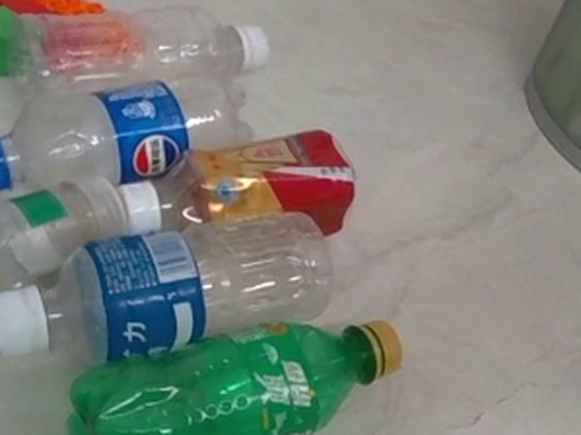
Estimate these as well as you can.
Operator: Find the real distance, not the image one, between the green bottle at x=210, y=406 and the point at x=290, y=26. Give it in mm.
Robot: approx 390 millimeters
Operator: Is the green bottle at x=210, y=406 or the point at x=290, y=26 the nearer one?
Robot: The green bottle at x=210, y=406 sits closer.
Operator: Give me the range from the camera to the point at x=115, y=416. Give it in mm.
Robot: I'd estimate 322 millimeters.
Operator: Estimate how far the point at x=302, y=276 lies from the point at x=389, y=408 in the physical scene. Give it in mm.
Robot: Approximately 93 millimeters.
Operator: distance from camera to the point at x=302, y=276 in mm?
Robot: 395 millimeters or so.
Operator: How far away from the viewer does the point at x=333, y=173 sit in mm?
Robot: Roughly 448 millimeters.
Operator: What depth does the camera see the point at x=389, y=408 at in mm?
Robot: It's about 418 millimeters away.
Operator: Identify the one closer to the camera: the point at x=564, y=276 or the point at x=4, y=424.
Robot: The point at x=4, y=424, it seems.
